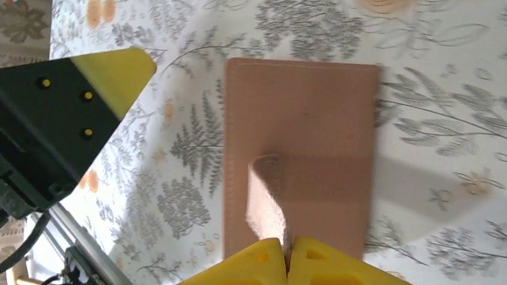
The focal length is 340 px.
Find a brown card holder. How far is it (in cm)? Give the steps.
Pixel: (300, 114)
Edge pixels: (225, 157), (373, 159)
Span in pixels = √((373 - 225)² + (159 - 157)²) = 148 px
True span ≈ 7.8 cm
Distance = focal length · true span / span in pixels = 340 · 7.8 / 148 = 17.9 cm
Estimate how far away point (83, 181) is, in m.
0.43
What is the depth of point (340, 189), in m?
0.18
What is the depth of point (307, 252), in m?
0.08
